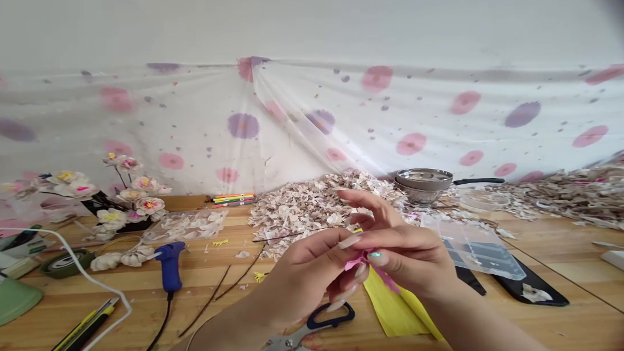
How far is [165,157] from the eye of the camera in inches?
21.68

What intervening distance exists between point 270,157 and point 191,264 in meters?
0.44

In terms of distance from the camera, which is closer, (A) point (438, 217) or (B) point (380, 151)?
(A) point (438, 217)

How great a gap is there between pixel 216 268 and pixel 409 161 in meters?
0.71

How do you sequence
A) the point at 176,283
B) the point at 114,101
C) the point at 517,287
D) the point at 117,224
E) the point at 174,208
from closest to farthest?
the point at 176,283
the point at 517,287
the point at 117,224
the point at 114,101
the point at 174,208

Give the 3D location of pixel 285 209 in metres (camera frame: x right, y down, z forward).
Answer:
(-0.081, 0.136, 0.517)

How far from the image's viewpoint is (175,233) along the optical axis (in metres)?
0.45

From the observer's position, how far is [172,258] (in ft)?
1.01

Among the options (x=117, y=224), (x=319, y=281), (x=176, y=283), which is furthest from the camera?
(x=117, y=224)

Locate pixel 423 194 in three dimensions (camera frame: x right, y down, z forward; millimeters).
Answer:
(358, 87, 601)

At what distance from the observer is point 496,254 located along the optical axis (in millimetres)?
400

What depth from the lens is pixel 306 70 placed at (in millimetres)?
479

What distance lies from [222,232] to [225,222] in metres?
0.05

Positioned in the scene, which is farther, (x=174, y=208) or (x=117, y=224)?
(x=174, y=208)

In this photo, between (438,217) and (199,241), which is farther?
(438,217)

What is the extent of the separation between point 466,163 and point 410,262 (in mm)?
767

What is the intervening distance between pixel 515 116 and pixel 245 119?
0.81m

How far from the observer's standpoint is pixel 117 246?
0.42 metres

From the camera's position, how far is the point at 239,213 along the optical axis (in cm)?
55.0

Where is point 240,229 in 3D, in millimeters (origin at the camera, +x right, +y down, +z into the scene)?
(-204, 203, 476)

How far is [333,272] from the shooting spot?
11.6cm

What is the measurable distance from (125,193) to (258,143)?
38.6 cm

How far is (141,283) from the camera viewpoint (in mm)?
314
